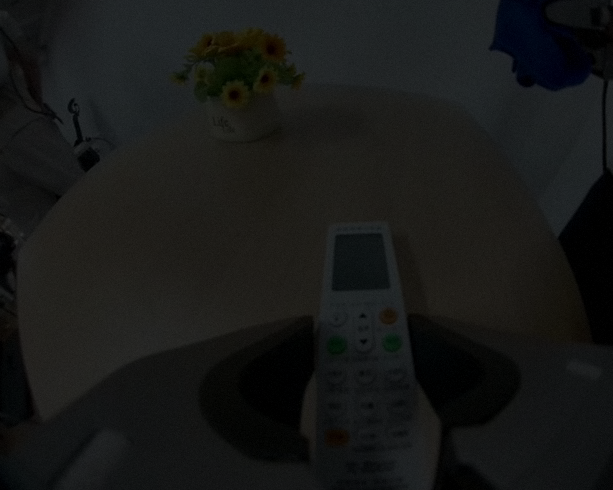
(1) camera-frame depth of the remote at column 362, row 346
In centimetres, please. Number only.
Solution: 8.6
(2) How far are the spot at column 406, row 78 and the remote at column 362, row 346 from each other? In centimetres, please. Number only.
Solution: 75.3
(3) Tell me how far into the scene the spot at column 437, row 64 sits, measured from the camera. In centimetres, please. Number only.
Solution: 35.9
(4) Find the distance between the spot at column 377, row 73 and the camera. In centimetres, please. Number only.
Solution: 46.7
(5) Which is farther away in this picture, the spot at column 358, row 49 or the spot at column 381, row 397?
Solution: spot at column 358, row 49
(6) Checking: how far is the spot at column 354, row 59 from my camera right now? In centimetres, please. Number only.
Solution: 45.8
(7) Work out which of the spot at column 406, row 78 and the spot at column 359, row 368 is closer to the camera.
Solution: spot at column 359, row 368
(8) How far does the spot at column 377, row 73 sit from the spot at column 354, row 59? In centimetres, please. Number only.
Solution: 9.3
